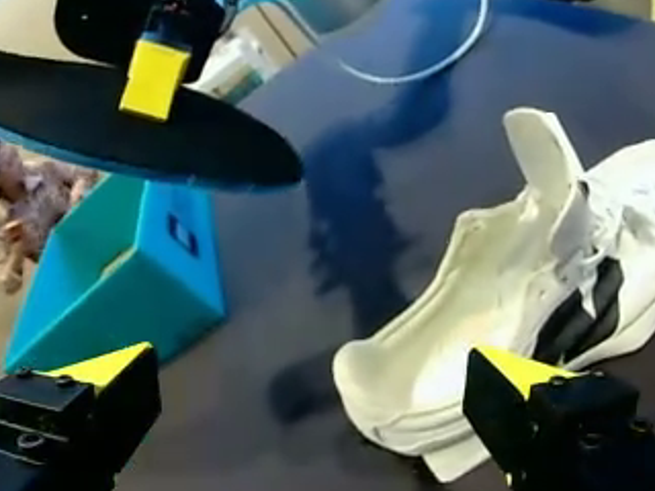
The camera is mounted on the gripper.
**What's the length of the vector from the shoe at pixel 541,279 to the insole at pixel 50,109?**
Roughly 0.226m.

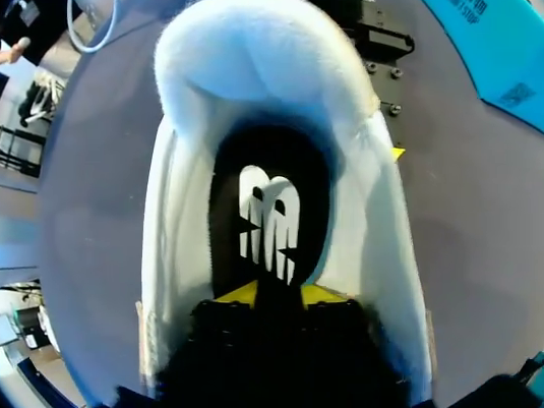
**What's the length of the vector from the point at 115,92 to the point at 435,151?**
Roughly 0.336m.

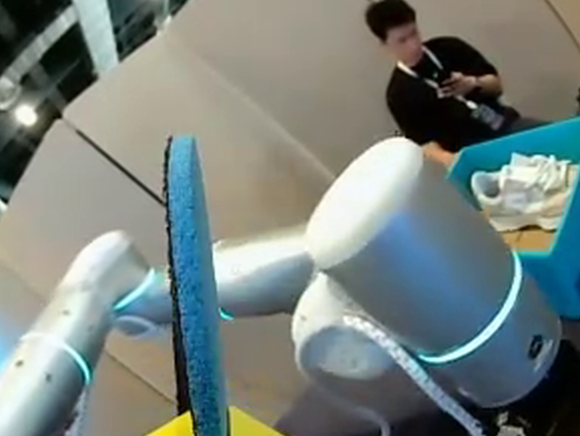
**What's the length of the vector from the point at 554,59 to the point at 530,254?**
Roughly 2.092m.

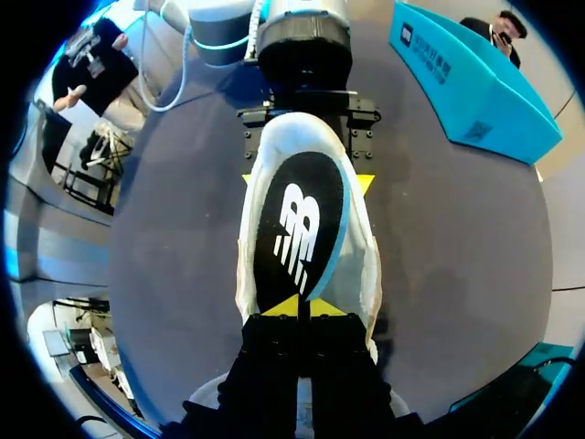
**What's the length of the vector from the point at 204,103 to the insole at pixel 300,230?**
Roughly 0.357m.

